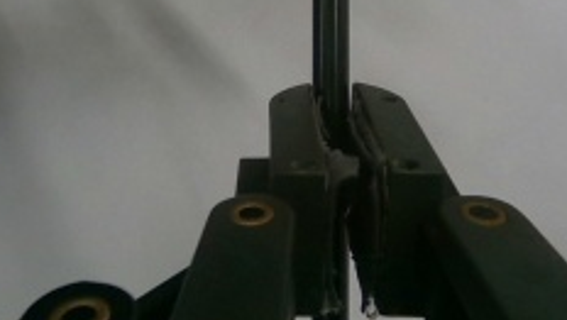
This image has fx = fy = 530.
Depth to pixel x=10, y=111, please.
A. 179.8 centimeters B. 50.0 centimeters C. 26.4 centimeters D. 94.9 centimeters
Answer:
C
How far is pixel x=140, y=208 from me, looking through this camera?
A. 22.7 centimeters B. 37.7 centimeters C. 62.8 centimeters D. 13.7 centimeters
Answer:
A
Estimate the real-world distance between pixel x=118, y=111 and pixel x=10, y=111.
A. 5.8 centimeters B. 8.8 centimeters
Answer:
A
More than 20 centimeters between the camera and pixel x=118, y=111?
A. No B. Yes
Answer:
B
